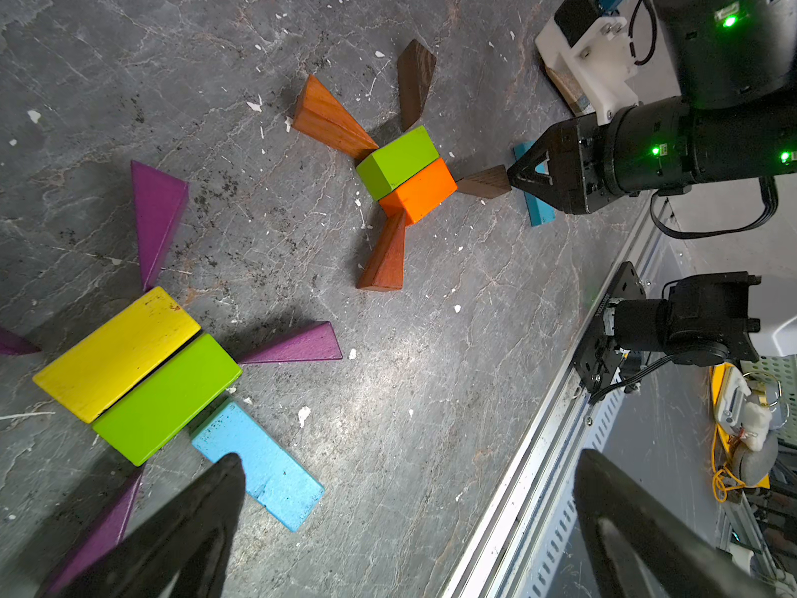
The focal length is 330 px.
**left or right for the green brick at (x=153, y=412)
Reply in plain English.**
In this image, the green brick at (x=153, y=412) sits on the gripper's left.

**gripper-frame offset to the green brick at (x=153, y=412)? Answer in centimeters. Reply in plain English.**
The TCP reaches the green brick at (x=153, y=412) after a tool-frame translation of 12.7 cm left, 3.9 cm down and 5.9 cm forward.

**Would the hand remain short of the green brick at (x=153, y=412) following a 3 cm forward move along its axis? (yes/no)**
Yes

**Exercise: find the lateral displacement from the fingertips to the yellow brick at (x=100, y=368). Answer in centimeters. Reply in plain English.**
Seen from the wrist camera, the yellow brick at (x=100, y=368) is offset from the fingertips by 14.5 cm left.

